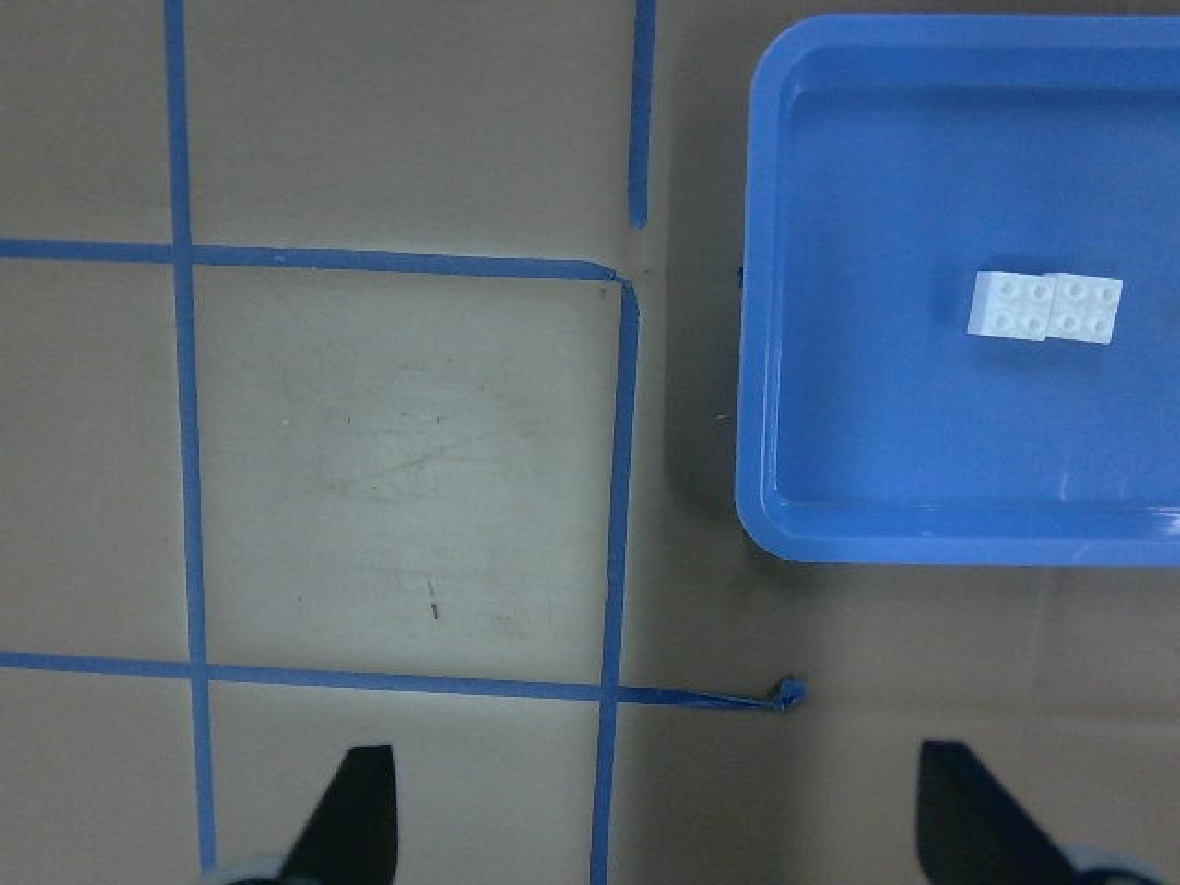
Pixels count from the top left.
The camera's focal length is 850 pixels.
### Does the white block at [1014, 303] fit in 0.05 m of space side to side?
yes

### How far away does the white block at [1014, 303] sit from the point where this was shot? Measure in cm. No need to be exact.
43 cm

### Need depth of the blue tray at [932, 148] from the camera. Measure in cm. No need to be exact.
43 cm

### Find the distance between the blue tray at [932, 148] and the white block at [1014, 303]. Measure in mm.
89 mm

